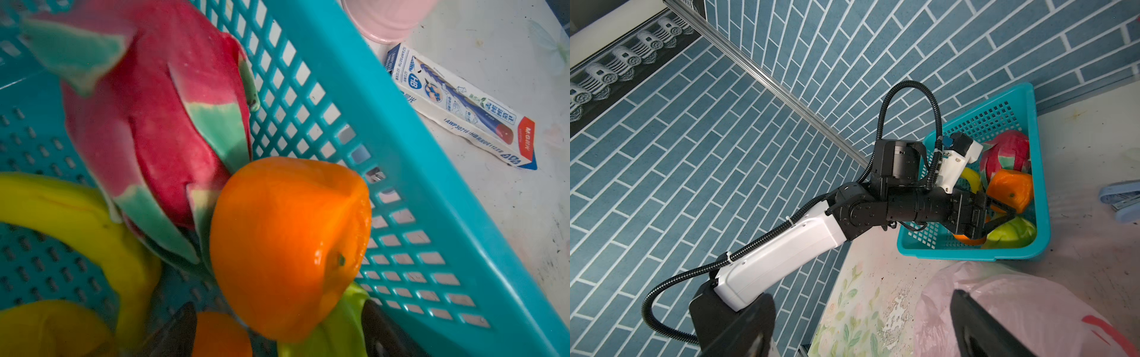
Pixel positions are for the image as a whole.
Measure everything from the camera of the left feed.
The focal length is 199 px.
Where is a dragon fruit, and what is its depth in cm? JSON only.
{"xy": [147, 124], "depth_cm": 7.2}
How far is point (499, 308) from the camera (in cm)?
7.4
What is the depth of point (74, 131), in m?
0.075
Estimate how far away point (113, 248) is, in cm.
11.1
